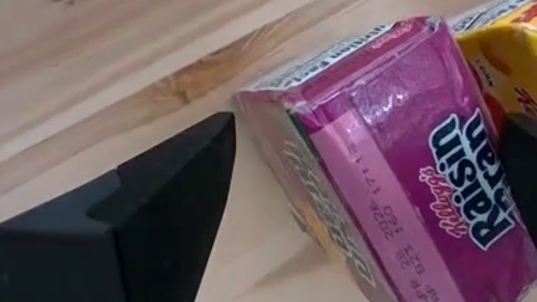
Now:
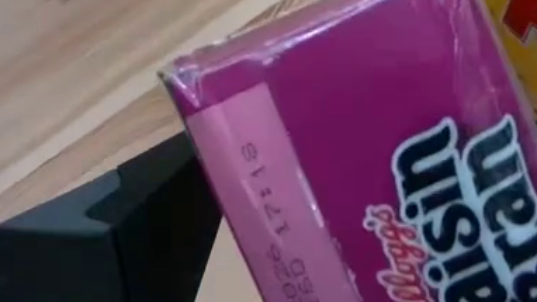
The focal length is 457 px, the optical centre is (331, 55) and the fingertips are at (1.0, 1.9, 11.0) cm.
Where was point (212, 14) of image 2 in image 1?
[200, 32]
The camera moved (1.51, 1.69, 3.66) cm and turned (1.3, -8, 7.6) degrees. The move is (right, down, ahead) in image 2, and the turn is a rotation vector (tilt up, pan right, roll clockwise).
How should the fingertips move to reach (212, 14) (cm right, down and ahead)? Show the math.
Same point in image 1: (200, 32)
Lens distortion: small
With the camera's turn undone = (200, 32) rotated by (-1.3, 8, -7.6) degrees = (266, 56)
Disparity in x = 266 - 212 = 54 px
Pixels from centre = 266 - 331 = -65 px
Depth = (focal length × move right - pixels from centre × move ahead) / disparity = (457 × 1.51 - (-65) × 3.66) / 54 = (690.07 - (-237.9)) / 54 = 927.97 / 54 = 17.2 cm
Right of the camera = (x - centre x) × depth / focal length = (212 - 331) × 17.2 / 457 = -4.5 cm
Down from the camera = (y - centre y) × depth / focal length = (14 - 55) × 17.2 / 457 = -1.5 cm
From the fingertips = (right, down, depth) - fingertips = (-4.5, -1.5, 17.2) - (1.0, 1.9, 11.0) = (-5.5, -3.4, 6.2) cm
Is that point where the fingertips would close? no
